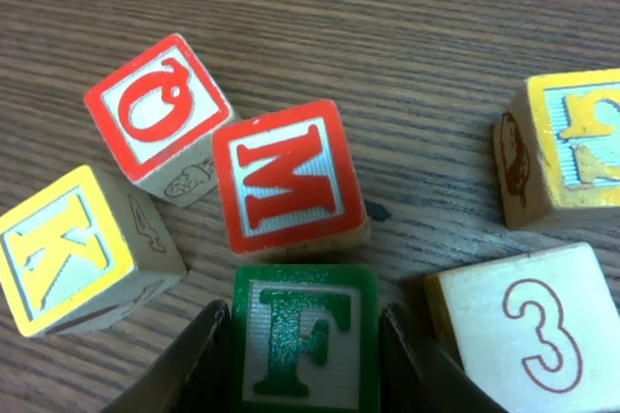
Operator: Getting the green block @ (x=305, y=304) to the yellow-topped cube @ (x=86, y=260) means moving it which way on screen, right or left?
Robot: left
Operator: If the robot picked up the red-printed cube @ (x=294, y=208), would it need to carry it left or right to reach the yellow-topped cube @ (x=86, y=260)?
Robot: left
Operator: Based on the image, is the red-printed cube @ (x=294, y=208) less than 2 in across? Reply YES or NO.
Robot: YES
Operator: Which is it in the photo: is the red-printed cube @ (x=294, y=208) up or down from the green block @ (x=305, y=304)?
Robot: up
